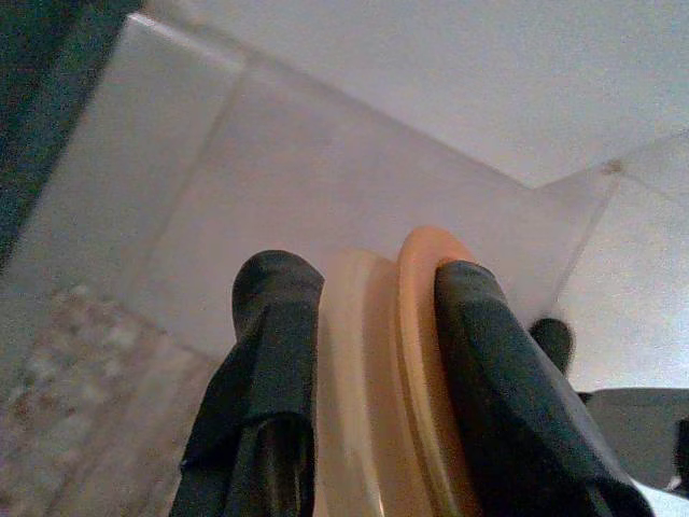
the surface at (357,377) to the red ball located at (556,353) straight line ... Not in this picture.
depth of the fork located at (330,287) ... Can't see any fork.
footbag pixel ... Not in this picture.
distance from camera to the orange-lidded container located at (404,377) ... 6.7 centimetres.
